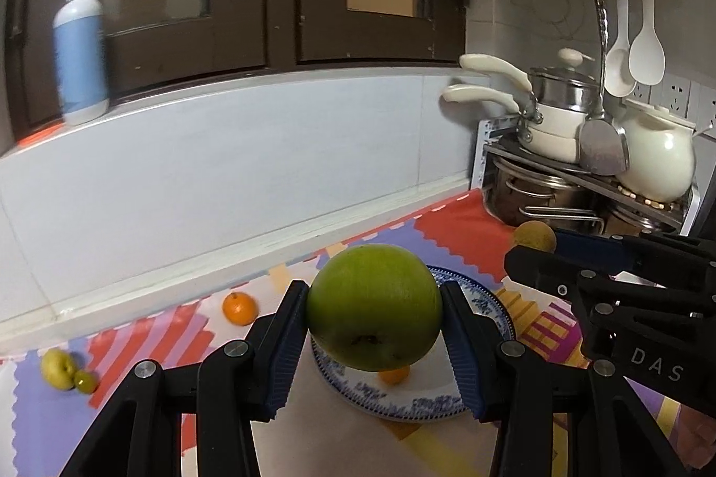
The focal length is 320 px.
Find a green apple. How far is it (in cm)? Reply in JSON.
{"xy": [376, 299], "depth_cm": 9.4}
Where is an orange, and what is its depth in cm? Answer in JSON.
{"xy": [239, 307], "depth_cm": 32.2}
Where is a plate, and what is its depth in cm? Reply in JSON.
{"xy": [428, 394], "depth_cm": 25.3}
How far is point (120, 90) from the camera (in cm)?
27.3
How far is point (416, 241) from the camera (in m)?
0.488
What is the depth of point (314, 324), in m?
0.101
